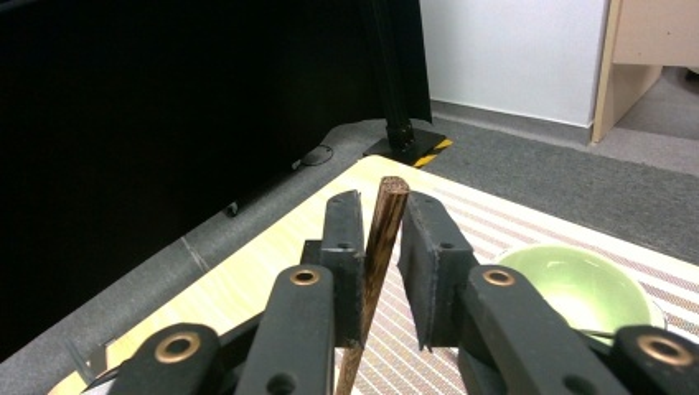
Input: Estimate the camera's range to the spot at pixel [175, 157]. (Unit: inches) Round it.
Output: Estimated at 53 in.
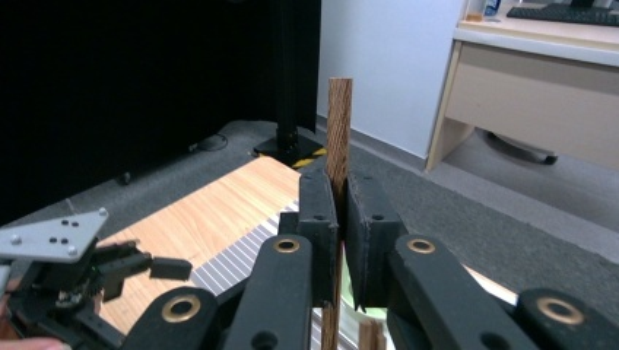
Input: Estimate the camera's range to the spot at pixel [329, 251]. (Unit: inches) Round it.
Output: Estimated at 3 in.
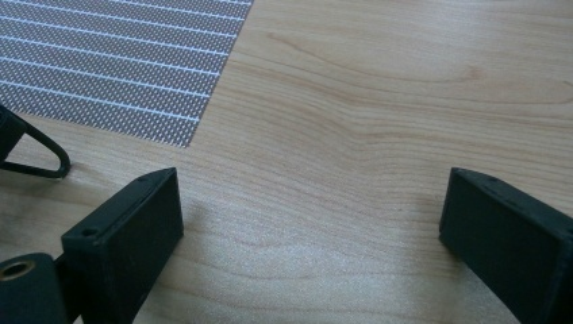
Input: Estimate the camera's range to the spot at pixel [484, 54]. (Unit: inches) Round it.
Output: Estimated at 5 in.
